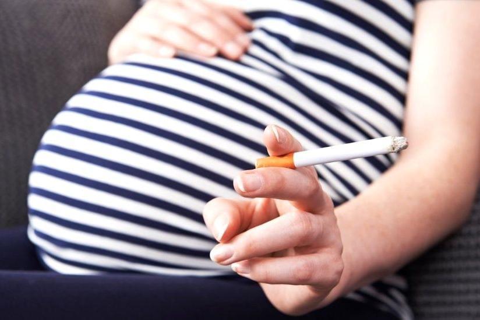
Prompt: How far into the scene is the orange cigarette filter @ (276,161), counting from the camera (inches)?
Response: 20.4 in.

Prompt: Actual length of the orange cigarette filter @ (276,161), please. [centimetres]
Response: 2.0 cm.

